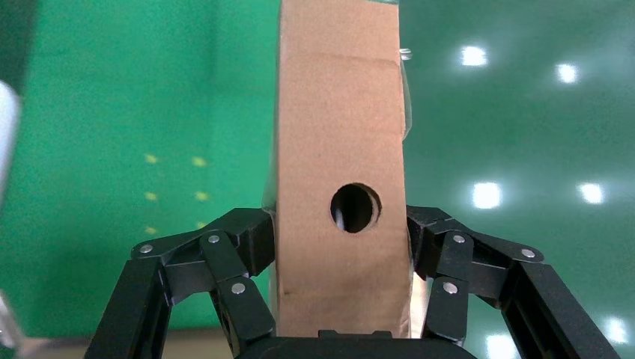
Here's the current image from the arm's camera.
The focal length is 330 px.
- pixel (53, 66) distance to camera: 48.3 centimeters
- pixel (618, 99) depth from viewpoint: 75.2 centimeters
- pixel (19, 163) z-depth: 45.1 centimeters
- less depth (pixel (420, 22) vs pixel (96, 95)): pixel (96, 95)
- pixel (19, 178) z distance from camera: 44.8 centimeters
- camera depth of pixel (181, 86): 52.7 centimeters
